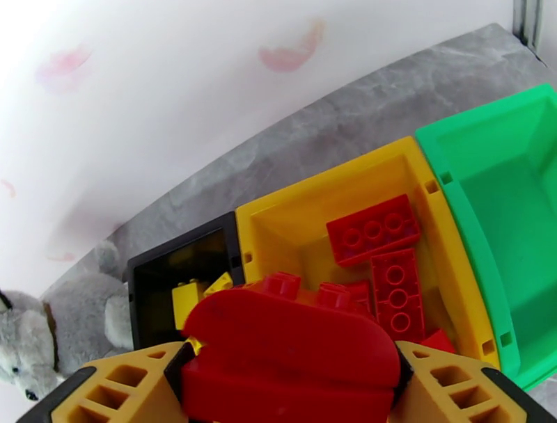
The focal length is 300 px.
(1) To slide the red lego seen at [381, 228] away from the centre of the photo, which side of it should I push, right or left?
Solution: left
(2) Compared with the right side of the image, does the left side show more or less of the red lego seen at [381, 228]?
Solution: less
